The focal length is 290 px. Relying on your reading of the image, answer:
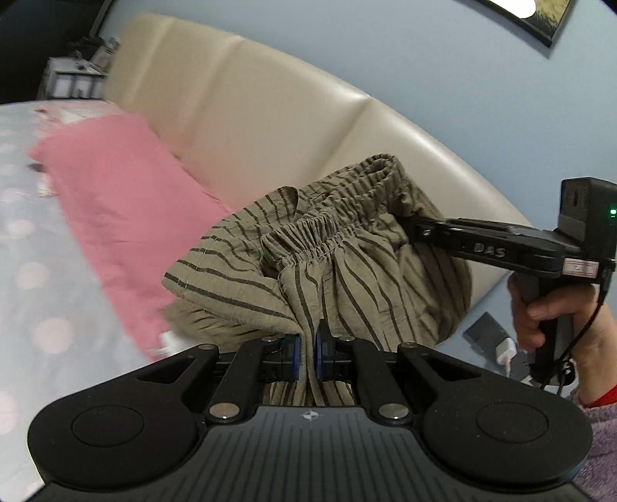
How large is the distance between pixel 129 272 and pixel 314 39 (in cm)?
76.2

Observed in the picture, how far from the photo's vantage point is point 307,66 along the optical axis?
0.589 m

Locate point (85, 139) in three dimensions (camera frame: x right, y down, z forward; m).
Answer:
(-0.575, -0.301, 0.521)

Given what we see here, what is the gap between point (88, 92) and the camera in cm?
100.0

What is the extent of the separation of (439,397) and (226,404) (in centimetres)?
5.3

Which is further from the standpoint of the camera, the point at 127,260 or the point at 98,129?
the point at 98,129

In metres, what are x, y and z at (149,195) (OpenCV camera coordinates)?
(-0.349, -0.135, 0.545)

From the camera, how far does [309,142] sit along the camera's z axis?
63.4cm

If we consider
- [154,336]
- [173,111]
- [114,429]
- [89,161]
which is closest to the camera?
[114,429]

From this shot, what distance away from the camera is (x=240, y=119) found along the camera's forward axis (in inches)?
27.59

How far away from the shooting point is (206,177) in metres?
0.794

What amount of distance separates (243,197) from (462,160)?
1.825 feet

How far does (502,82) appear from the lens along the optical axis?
482 millimetres

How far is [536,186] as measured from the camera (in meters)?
0.521

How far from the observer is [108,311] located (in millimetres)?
419

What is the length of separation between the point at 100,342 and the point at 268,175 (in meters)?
0.540

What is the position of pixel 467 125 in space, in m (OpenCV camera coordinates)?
(0.376, -0.315, 0.559)

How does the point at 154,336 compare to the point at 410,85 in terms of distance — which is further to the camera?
the point at 410,85

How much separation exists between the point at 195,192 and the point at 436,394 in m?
0.668

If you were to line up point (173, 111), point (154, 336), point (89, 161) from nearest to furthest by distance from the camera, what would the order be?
point (154, 336) < point (89, 161) < point (173, 111)

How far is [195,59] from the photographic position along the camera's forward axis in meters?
0.715

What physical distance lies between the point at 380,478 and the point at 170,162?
758 millimetres

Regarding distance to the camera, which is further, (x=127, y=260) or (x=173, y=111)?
(x=173, y=111)
